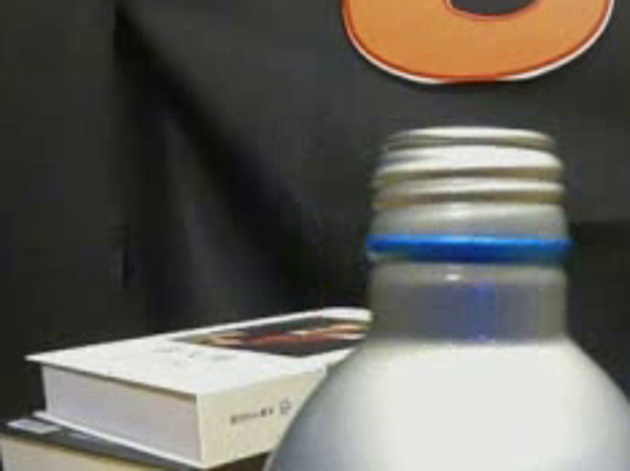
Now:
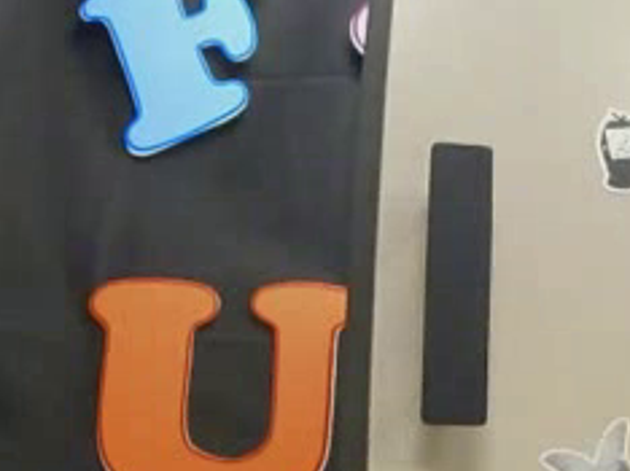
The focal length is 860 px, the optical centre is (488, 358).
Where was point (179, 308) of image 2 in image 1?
out of view
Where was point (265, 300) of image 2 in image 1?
out of view
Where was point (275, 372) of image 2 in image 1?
out of view
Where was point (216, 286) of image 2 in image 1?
out of view
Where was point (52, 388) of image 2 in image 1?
out of view
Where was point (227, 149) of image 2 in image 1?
out of view
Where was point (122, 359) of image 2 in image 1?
out of view
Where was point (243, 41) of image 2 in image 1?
out of view
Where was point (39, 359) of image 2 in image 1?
out of view
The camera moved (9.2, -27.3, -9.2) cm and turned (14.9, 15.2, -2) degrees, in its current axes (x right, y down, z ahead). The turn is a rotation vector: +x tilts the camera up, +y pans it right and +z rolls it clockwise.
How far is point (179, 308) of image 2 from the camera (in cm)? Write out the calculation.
Match in image 1: out of view, so can't triangulate
Depth ≈ 91.3 cm
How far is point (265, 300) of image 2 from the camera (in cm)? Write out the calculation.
Match in image 1: out of view, so can't triangulate
Depth ≈ 91.9 cm
